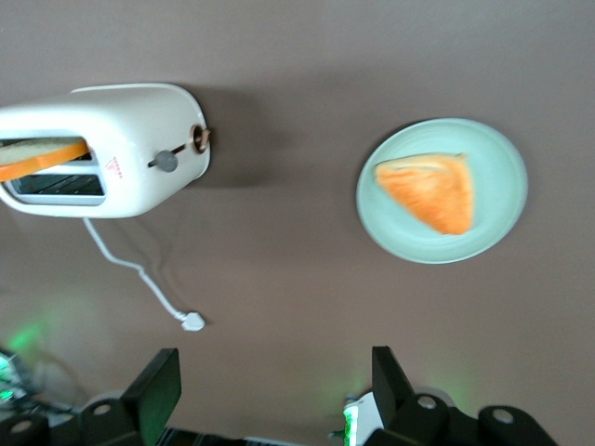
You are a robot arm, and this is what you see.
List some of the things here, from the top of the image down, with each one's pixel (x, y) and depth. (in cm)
white toaster: [146, 142], 38.1 cm
bread slice: [19, 159], 34.4 cm
light green plate: [498, 170], 43.5 cm
bread slice: [437, 190], 42.7 cm

